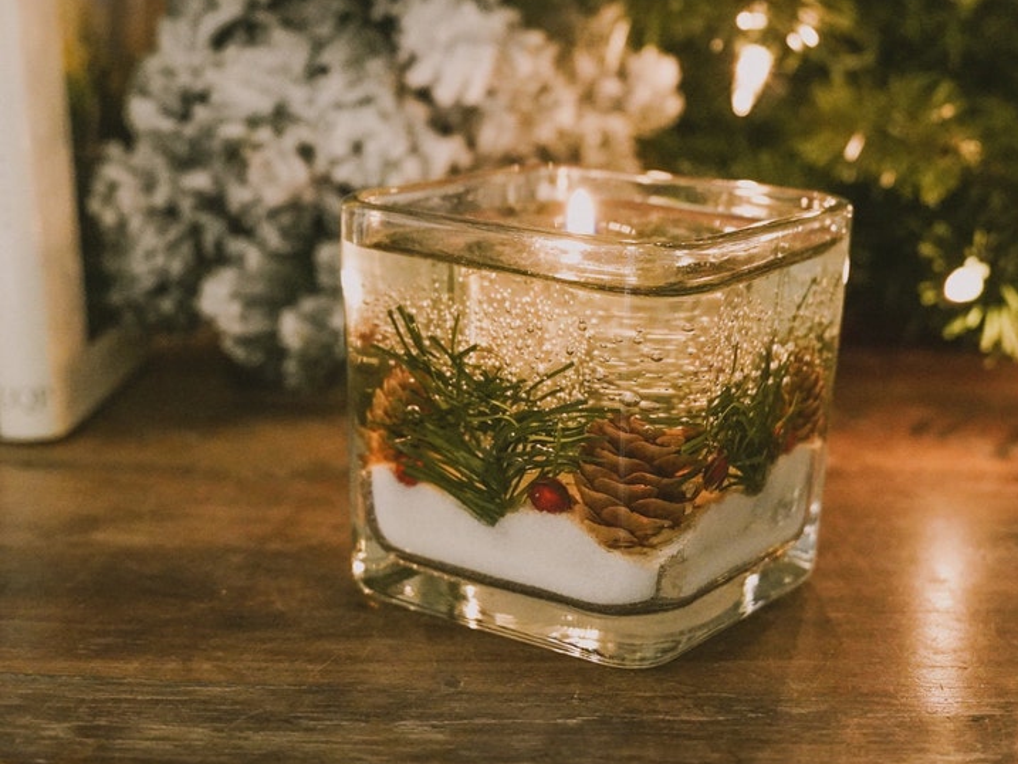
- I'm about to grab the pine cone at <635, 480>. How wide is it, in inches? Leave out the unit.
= 1.0
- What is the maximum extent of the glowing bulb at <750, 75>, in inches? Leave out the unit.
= 0.9
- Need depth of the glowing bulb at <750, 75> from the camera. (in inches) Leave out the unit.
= 21.7
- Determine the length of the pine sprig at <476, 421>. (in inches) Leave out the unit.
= 1.8
